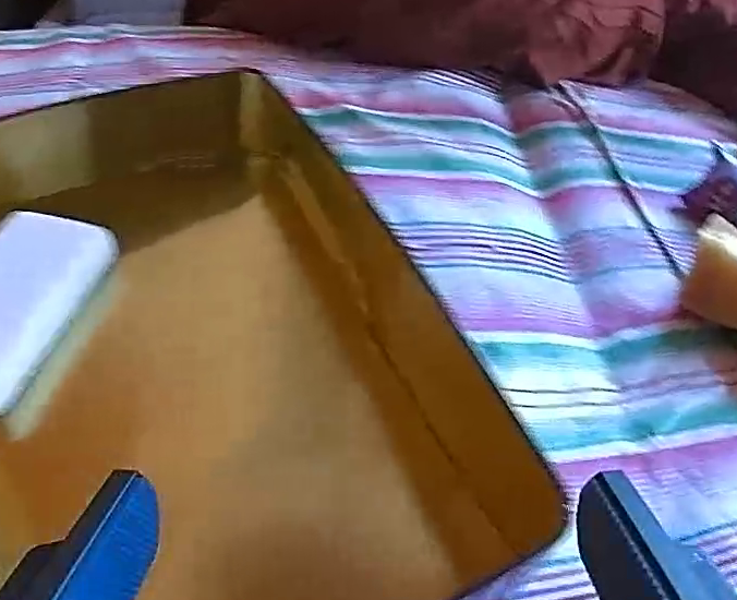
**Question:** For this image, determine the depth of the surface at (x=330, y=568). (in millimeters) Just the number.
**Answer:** 210

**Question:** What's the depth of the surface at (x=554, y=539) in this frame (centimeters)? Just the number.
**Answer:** 17.0

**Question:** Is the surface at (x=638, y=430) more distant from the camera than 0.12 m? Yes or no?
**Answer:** yes

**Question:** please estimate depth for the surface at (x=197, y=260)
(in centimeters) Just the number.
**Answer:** 29.9

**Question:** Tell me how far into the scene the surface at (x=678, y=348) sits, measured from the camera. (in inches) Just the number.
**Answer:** 11.6

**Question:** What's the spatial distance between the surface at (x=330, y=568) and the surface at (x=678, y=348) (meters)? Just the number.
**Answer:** 0.192

